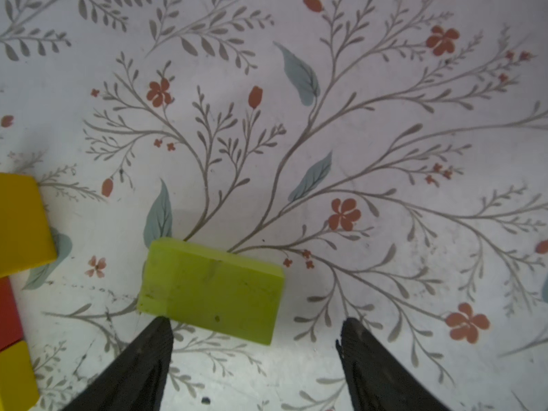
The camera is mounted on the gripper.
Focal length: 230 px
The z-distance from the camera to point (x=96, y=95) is 10.8 centimeters.
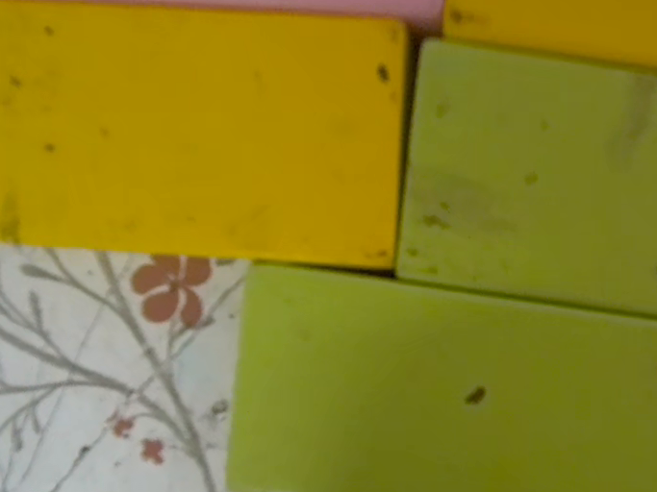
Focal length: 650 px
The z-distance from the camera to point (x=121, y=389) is 11.3 centimeters.
